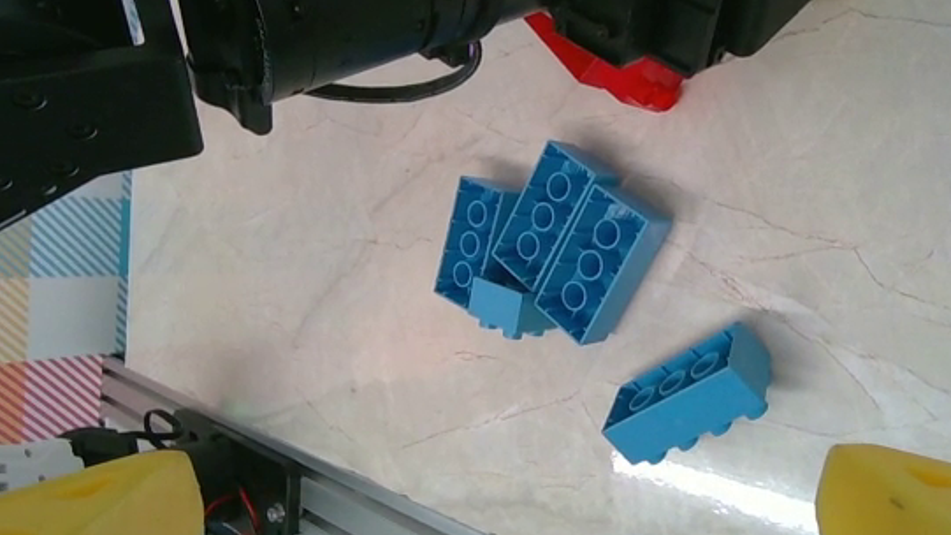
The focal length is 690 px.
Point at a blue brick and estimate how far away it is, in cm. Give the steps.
Position in the image: (711, 386)
Edges: (612, 442), (769, 359)
Span in the image = sqrt((769 - 612)^2 + (442 - 359)^2) = 178 px
Actual span: about 6.8 cm
Distance from the camera = focal length * actual span / span in the image = 690 * 6.8 / 178 = 26.4 cm
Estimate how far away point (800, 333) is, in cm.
25.8
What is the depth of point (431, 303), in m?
0.399
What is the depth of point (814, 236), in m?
0.256
